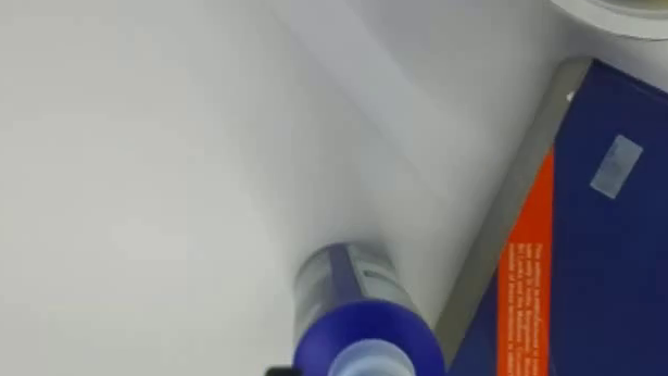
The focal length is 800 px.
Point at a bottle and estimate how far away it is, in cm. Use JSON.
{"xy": [367, 355], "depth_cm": 24.5}
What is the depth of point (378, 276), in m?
0.315
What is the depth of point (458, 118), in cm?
38.8
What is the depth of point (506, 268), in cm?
36.0
